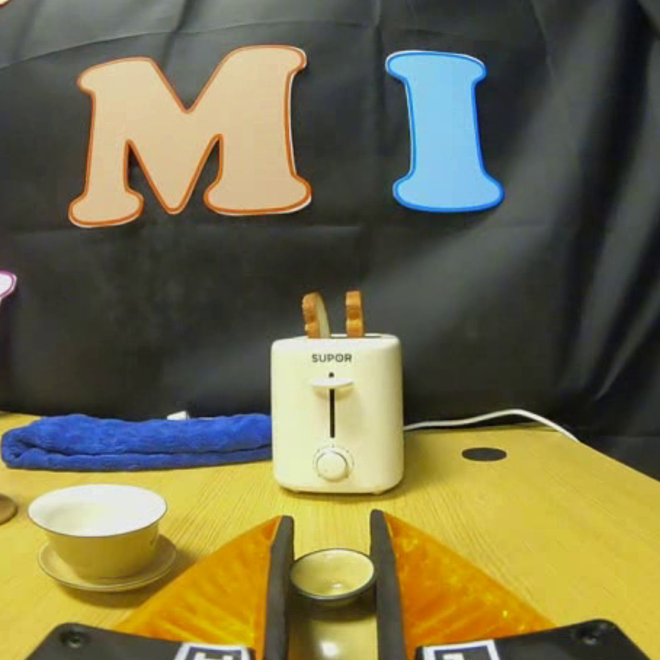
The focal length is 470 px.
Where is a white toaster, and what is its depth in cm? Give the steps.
Position in the image: (339, 441)
Edge pixels: (272, 416), (401, 412)
Size in pixels = √((401 - 272)² + (416 - 412)²) = 129 px
Actual size ≈ 12.5 cm
Depth = focal length × actual size / size in pixels = 470 × 12.5 / 129 = 45.5 cm
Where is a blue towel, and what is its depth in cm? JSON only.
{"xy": [74, 441], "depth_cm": 48.0}
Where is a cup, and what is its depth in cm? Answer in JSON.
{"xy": [99, 521], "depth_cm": 24.7}
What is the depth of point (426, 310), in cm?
66.6
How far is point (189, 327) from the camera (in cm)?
70.8
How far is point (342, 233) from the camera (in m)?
0.683
